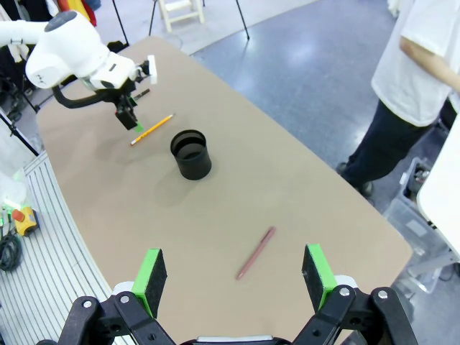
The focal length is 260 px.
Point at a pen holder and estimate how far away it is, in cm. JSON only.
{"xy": [195, 163], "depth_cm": 57.3}
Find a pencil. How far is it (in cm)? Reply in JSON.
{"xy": [167, 118], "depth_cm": 73.1}
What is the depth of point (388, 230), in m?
0.547
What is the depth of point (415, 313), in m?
1.180
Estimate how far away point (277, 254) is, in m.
0.545
